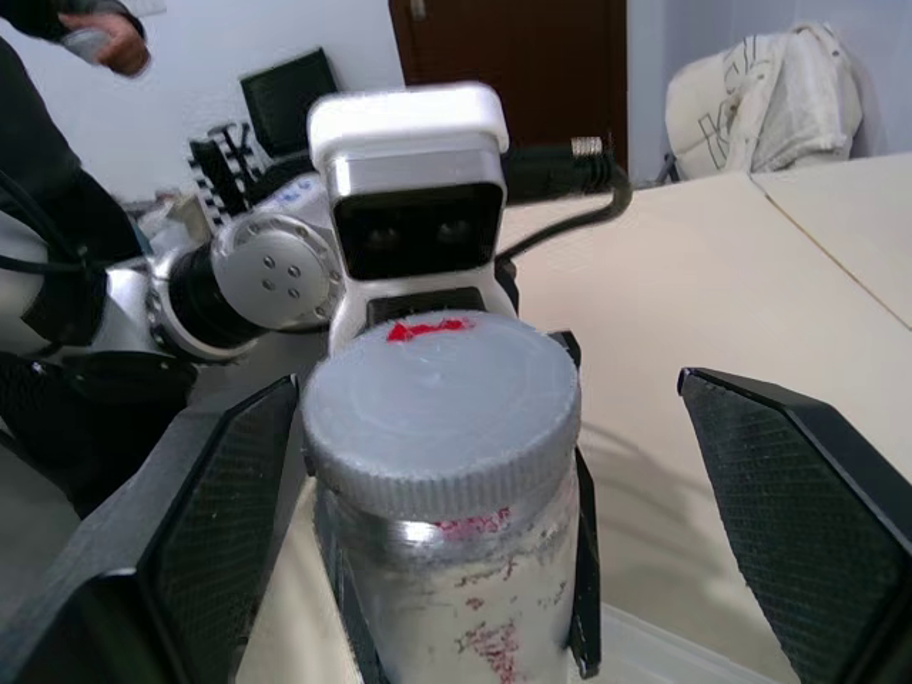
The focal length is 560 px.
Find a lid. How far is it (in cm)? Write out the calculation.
Pixel: (442, 416)
Edges: (309, 435), (578, 396)
Apparent size = √((578 − 309)² + (435 − 396)²) = 272 px
Real size ≈ 4.3 cm
Distance from the camera = focal length × real size ÷ apparent size = 560 × 4.3 ÷ 272 = 8.9 cm
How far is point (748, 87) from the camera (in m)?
1.20
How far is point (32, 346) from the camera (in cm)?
27.9
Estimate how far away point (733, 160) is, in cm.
122.2
